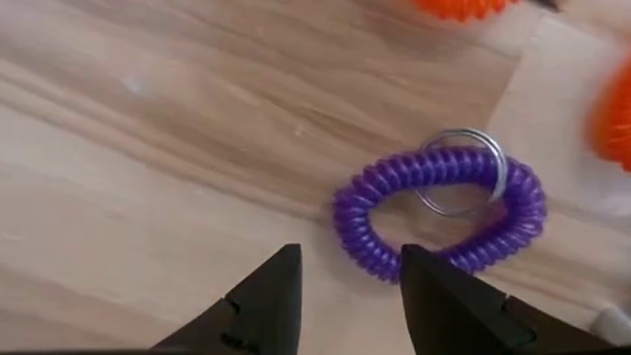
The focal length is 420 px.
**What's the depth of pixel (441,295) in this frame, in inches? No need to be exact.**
about 3 inches

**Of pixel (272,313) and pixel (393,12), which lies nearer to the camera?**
pixel (272,313)

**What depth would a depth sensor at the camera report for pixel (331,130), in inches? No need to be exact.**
about 5 inches

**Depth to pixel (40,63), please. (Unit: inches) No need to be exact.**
about 5 inches

